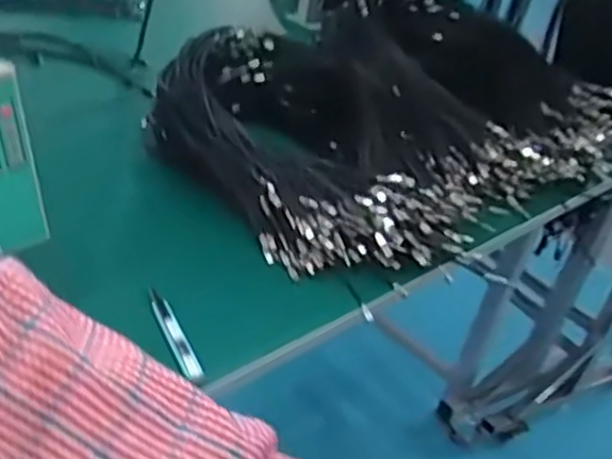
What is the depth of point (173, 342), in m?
0.744
